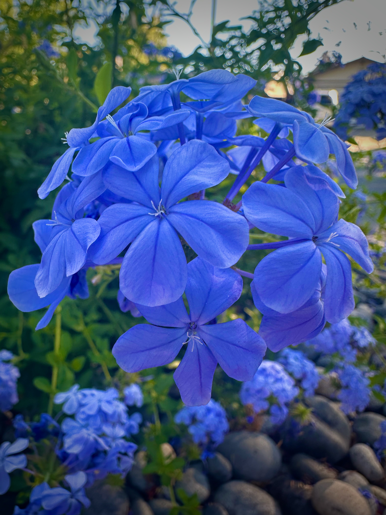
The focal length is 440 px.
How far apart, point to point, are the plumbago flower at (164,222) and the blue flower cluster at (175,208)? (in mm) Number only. 5
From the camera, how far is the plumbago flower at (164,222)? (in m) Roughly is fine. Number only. 0.10
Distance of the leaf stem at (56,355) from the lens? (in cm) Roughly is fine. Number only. 22
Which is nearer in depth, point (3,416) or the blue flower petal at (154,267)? blue flower petal at (154,267)
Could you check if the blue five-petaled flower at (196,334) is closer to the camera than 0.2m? yes
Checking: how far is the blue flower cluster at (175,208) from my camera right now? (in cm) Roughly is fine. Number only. 10
